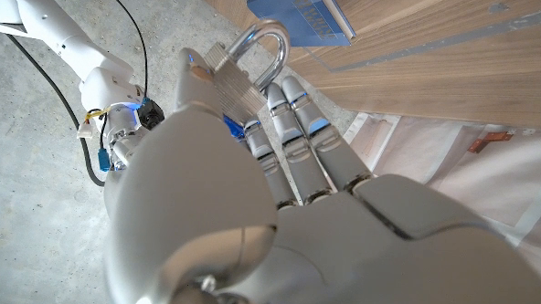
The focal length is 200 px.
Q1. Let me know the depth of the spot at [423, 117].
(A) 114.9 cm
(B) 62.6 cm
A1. B

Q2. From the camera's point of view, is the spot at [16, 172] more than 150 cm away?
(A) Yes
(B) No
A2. B

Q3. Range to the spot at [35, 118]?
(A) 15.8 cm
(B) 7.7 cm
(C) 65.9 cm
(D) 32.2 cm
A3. C

